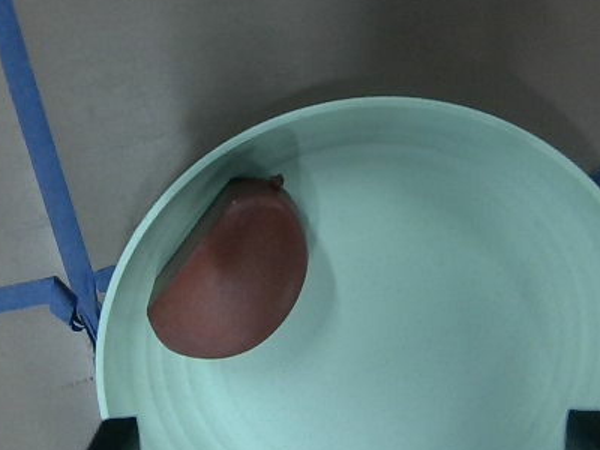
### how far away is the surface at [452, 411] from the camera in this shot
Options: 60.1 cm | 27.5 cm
27.5 cm

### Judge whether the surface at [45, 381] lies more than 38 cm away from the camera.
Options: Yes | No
No

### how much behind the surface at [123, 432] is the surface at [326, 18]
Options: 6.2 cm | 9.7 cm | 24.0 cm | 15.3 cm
9.7 cm

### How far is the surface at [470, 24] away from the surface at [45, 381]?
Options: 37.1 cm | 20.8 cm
20.8 cm

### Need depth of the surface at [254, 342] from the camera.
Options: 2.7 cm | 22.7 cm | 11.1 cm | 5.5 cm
22.7 cm

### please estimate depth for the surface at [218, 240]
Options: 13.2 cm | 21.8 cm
21.8 cm

